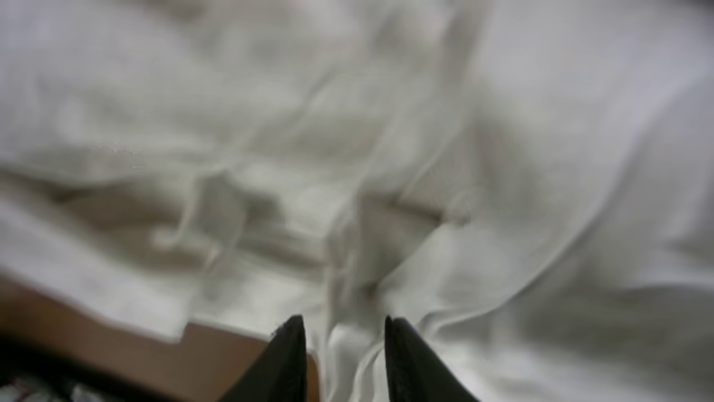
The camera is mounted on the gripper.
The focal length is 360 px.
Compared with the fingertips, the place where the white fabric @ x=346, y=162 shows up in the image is higher.
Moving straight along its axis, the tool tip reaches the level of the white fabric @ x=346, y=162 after 3.2 centimetres.
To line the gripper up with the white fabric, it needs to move 0.2 centimetres to the left.
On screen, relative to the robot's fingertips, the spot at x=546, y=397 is lower.
